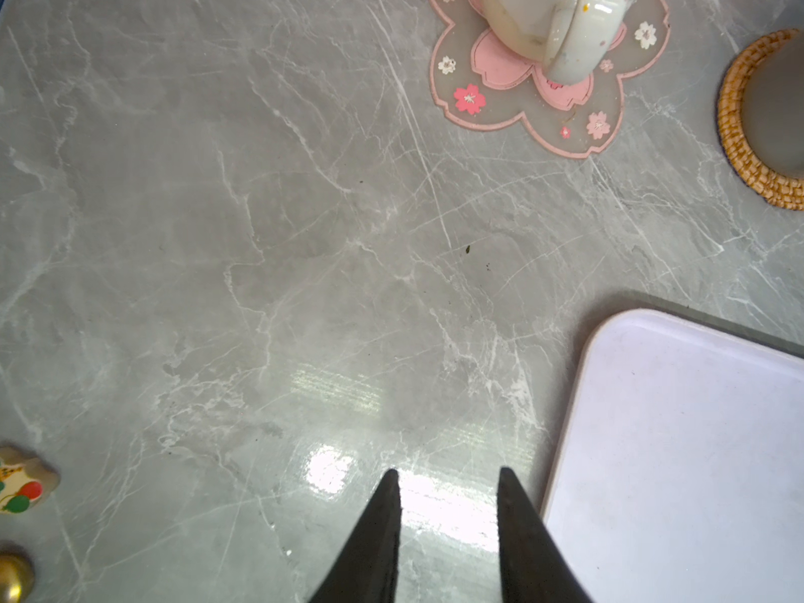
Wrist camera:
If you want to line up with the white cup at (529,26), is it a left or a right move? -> right
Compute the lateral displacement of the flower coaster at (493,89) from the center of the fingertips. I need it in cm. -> right: 3
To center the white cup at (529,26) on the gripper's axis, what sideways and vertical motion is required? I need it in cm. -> right: 4, then up: 12
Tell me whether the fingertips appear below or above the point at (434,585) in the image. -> Above
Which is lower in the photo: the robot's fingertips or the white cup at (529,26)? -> The robot's fingertips
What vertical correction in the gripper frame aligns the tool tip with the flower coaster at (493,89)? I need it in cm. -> up: 10
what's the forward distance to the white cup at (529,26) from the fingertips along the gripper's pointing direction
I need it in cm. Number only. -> 15
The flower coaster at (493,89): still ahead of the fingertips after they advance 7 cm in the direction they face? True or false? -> True
